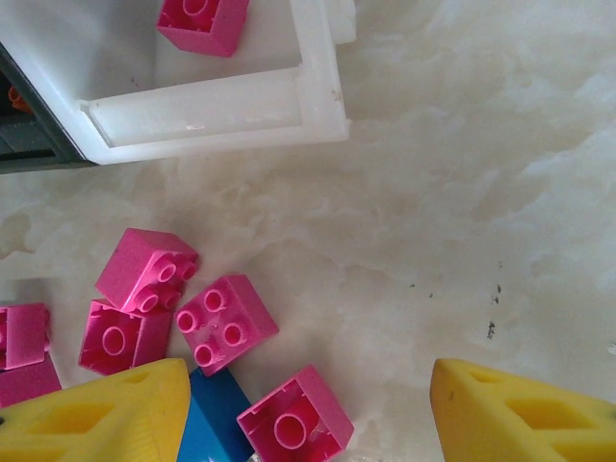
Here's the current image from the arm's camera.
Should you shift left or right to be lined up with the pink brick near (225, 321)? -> Confirmed: left.
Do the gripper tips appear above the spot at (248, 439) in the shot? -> Yes.
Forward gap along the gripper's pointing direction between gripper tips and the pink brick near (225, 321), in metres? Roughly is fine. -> 0.06 metres from the fingertips.
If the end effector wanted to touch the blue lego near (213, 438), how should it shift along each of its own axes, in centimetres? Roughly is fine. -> It's 4 centimetres left, 6 centimetres down and 3 centimetres forward in the gripper's frame.
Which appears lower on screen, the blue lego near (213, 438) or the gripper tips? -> In the image, the blue lego near (213, 438) appears lower than the gripper tips.
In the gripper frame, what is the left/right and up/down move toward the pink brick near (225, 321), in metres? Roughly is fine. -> Move 0.03 metres left and 0.03 metres down.
